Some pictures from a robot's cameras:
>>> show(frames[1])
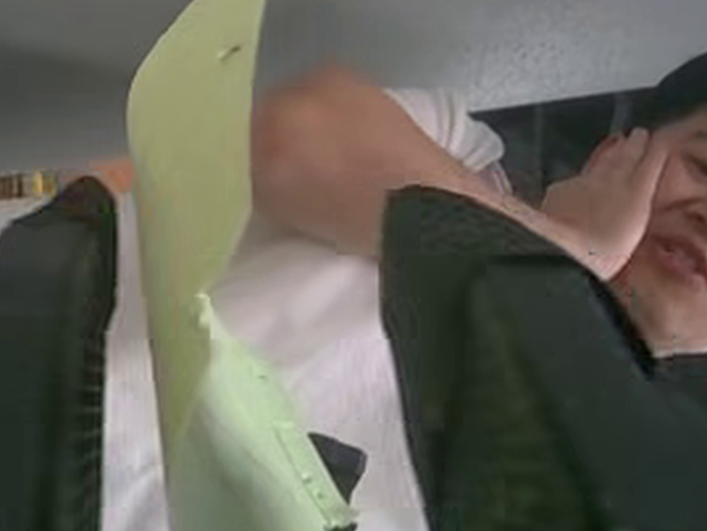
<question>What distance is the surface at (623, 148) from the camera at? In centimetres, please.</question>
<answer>85.4</answer>
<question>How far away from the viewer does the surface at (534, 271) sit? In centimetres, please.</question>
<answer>8.2</answer>
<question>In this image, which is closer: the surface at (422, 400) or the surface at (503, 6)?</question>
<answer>surface at (422, 400)</answer>
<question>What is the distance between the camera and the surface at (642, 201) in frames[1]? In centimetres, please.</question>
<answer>83.6</answer>
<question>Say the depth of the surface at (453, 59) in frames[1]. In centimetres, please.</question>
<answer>105.5</answer>
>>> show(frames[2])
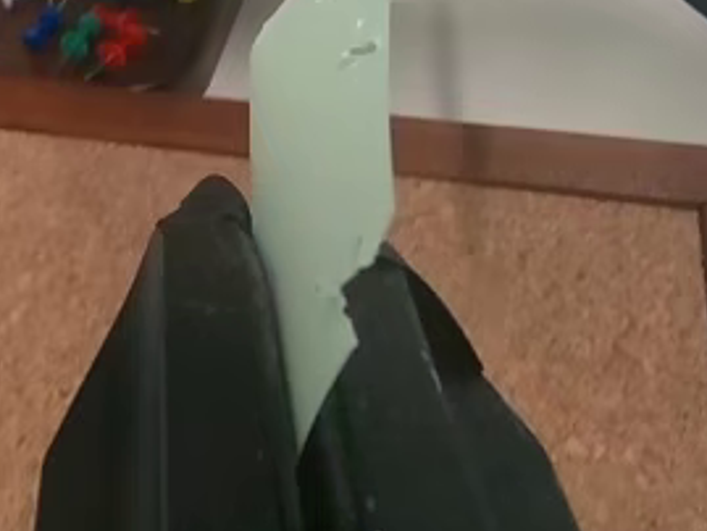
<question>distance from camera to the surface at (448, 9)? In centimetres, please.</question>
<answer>29.9</answer>
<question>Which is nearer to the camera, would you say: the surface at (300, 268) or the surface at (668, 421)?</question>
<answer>surface at (300, 268)</answer>
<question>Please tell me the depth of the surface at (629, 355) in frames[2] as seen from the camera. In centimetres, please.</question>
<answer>20.2</answer>
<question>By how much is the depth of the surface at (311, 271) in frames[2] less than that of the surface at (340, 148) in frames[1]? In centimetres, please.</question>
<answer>68.1</answer>
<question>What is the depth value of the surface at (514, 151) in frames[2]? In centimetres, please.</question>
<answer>23.5</answer>
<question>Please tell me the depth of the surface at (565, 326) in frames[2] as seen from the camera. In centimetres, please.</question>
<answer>20.6</answer>
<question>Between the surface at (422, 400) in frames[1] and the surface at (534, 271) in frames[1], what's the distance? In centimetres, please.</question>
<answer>1.5</answer>
